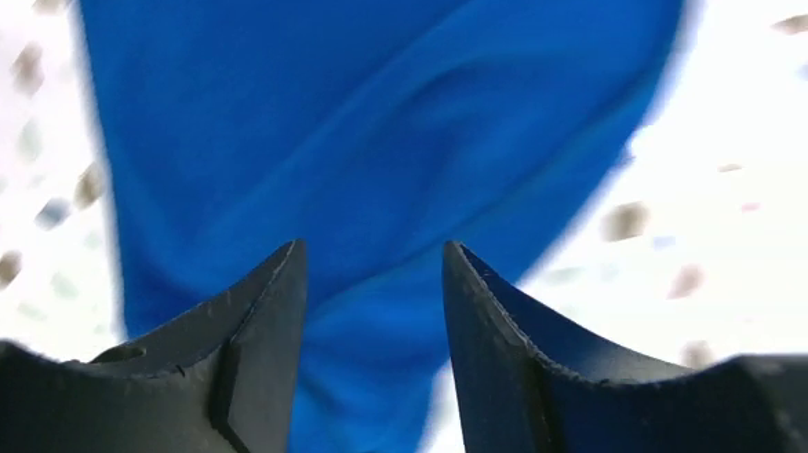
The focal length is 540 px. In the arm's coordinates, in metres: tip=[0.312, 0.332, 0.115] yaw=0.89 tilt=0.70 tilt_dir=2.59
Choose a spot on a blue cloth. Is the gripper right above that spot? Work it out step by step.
Blue cloth: at (377, 55)
Spot straight below the gripper: (398, 188)
Error right in the picture: about -0.010 m
Error up in the picture: about 0.059 m
Picture right, in the arm's axes = (cos(yaw), sin(yaw)) = (cos(0.89), sin(0.89)) = (0.629, 0.777)
Picture up, in the arm's axes = (-sin(yaw), cos(yaw)) = (-0.777, 0.629)
Move = error right * picture right + error up * picture up = -0.010 * (0.629, 0.777) + 0.059 * (-0.777, 0.629) = (-0.052, 0.029) m
Target = tip + move = (0.312, 0.332) + (-0.052, 0.029) = (0.260, 0.361) m
Length of the move = sqrt((-0.052)^2 + 0.029^2) = 0.060 m
Lined up (within 0.02 m)? 0.060 >= 0.02, so no
